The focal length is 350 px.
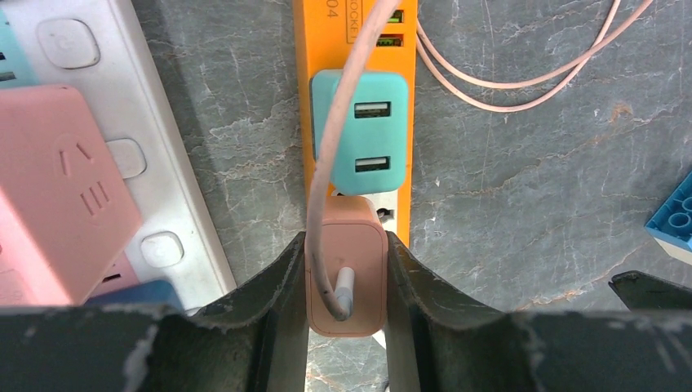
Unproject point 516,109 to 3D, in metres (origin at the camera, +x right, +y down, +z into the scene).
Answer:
(0.101, -0.054, 0.215)

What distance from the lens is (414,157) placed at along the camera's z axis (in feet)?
0.679

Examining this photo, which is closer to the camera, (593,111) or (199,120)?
(199,120)

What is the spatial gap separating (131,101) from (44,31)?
0.103 feet

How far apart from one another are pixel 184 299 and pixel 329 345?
0.110m

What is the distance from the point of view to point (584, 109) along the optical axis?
0.760ft

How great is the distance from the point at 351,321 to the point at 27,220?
93 millimetres

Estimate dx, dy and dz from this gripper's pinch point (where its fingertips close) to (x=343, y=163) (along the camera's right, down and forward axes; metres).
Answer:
(-0.001, -0.029, -0.034)

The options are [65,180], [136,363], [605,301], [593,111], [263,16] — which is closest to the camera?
[136,363]

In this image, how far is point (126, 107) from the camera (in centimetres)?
13.1

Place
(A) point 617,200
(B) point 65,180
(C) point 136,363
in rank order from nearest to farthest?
(C) point 136,363
(B) point 65,180
(A) point 617,200

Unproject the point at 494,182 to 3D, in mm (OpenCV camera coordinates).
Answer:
(94, -10, 230)

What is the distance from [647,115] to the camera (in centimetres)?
25.0

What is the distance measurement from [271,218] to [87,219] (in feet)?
0.311

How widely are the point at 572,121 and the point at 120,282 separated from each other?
0.274m

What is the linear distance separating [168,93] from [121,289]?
89 millimetres

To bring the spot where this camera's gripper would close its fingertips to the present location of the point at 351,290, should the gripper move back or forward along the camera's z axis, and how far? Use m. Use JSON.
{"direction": "back", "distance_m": 0.034}

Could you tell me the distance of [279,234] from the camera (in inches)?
7.82

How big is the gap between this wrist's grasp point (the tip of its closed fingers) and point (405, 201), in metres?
0.045

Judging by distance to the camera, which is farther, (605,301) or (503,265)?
(605,301)

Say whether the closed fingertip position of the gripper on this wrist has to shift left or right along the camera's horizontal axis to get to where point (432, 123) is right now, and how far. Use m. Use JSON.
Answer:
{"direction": "right", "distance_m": 0.049}

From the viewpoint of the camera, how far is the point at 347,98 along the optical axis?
9.7cm

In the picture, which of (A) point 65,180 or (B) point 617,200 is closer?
(A) point 65,180

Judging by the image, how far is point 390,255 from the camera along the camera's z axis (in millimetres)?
119

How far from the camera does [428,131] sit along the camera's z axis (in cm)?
20.4

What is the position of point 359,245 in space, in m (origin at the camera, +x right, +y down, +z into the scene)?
(0.003, 0.016, 0.118)

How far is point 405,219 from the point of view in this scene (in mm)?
183
